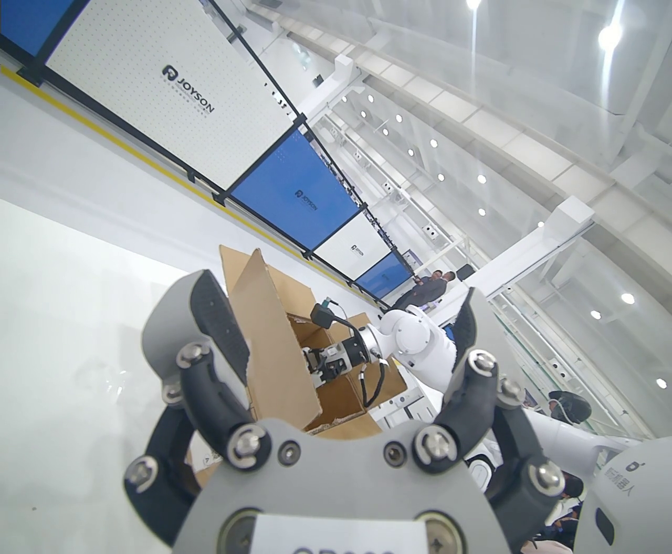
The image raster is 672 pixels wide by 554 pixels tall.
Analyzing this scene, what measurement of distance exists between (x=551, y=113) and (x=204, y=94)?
6648mm

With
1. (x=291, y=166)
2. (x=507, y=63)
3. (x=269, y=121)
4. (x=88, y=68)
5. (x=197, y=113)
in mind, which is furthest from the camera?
(x=507, y=63)

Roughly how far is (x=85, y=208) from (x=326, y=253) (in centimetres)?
300.6

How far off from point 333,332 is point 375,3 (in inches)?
353.52

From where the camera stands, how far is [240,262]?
19.42 inches

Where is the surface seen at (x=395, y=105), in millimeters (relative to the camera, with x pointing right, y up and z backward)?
(1627, 5278, -7543)

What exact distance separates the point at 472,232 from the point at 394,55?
5.558 metres

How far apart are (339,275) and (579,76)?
5647 mm

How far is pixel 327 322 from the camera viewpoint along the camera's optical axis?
45.5 centimetres

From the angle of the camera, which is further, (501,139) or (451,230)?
(451,230)

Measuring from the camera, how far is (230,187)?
2523 mm

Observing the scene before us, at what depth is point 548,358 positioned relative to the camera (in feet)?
23.758

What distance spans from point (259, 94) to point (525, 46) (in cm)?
569.2

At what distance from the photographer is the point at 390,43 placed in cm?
662.8

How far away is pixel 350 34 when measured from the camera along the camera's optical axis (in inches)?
272.15

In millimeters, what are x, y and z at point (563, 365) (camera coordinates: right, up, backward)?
(6457, -2611, -6979)

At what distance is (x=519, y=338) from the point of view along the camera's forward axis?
297.36 inches

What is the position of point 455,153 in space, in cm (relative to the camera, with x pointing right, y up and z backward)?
(338.7, 370.3, -737.3)

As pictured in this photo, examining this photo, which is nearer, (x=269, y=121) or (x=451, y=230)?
(x=269, y=121)

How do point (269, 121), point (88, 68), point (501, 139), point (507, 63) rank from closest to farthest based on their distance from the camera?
point (88, 68) → point (269, 121) → point (507, 63) → point (501, 139)

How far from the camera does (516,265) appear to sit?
19.516 feet

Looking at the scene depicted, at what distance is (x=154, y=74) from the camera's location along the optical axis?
1.639 m

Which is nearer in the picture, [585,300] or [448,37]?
[448,37]
